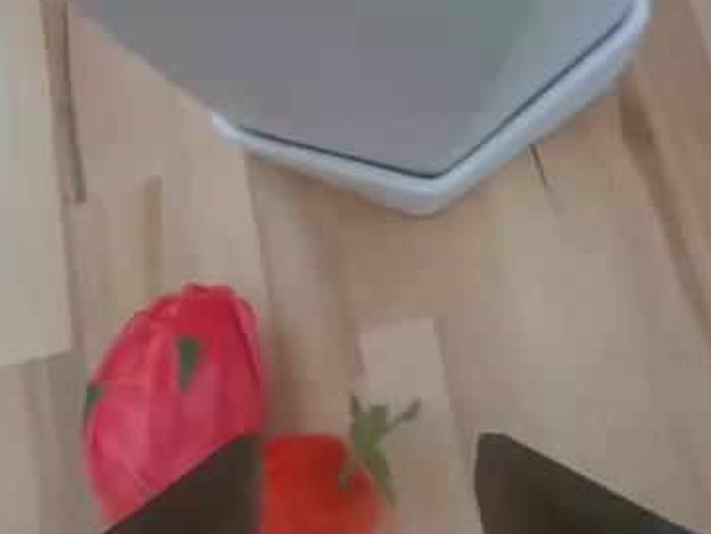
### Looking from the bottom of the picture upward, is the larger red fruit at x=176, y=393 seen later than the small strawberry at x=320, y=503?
Yes

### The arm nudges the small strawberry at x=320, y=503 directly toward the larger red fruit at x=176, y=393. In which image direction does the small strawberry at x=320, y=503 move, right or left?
Left

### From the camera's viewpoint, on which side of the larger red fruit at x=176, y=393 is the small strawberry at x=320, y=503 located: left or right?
Right

